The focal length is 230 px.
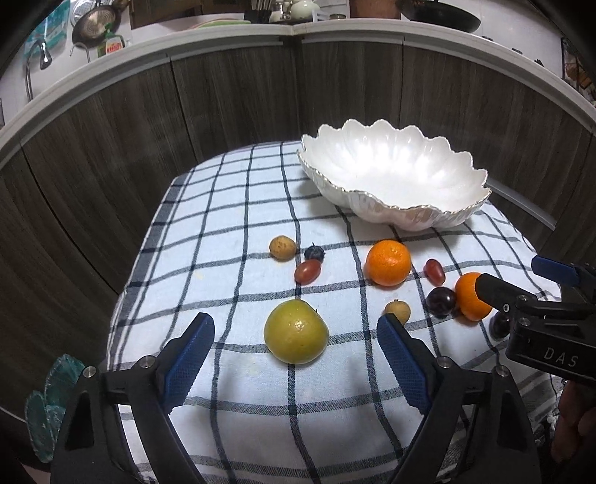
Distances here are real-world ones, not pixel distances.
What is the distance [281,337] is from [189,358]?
0.07 m

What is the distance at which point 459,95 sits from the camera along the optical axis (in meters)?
0.36

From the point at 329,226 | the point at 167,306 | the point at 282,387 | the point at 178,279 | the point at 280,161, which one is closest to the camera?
the point at 282,387

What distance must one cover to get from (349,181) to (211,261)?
23.0 cm

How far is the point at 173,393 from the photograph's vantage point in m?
0.06

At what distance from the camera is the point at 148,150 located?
0.42 meters

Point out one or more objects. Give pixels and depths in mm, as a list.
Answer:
- small tan round fruit (282,247): 230 mm
- small dark blue berry (315,253): 232 mm
- large yellow-green round fruit (295,332): 144 mm

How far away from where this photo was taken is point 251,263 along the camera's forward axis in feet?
0.79

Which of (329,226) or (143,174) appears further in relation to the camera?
(143,174)

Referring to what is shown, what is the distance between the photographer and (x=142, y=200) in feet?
1.54

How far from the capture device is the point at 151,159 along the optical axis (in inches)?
17.26

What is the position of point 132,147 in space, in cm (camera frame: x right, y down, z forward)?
(-37.1, -24.2, 38.5)

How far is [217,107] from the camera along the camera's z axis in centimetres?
50.6

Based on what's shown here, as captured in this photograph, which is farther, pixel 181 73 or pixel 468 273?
pixel 181 73

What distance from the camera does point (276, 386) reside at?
15.2cm

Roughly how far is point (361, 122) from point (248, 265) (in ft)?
2.07

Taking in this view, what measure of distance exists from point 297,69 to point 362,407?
89.2 centimetres

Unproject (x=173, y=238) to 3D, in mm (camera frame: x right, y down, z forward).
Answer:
(-164, -19, 277)
